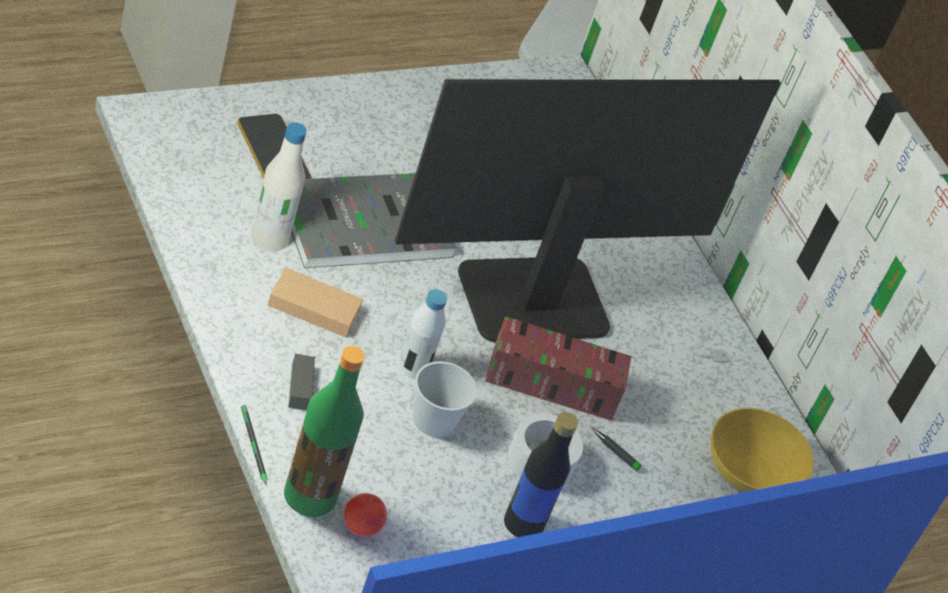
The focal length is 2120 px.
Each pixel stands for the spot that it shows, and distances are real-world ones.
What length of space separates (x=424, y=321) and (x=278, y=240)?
1.027 feet

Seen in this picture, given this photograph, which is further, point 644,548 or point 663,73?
point 663,73

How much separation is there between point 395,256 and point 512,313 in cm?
20.5

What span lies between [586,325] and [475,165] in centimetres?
38.7

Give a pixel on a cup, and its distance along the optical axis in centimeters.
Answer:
(441, 397), 312.2 centimeters

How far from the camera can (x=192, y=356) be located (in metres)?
3.985

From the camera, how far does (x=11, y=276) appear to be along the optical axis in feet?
13.155

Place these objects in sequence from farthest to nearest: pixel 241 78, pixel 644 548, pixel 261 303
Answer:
1. pixel 241 78
2. pixel 261 303
3. pixel 644 548

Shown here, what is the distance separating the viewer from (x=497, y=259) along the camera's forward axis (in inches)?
132.37

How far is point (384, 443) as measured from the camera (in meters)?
3.058

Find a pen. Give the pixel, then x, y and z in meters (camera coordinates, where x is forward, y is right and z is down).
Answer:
(254, 442), at (2.988, -0.310, 0.207)

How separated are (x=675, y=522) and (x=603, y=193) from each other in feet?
2.026

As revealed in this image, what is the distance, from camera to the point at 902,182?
3.014m

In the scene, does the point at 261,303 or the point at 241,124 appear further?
the point at 241,124

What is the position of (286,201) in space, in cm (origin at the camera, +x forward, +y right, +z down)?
(319.1, -28.3, -14.2)

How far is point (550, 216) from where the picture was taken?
125.40 inches

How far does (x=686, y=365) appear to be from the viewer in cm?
331.7

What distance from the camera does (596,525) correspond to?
8.898 feet

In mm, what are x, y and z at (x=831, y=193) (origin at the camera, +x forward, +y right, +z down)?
(3172, 536, -155)
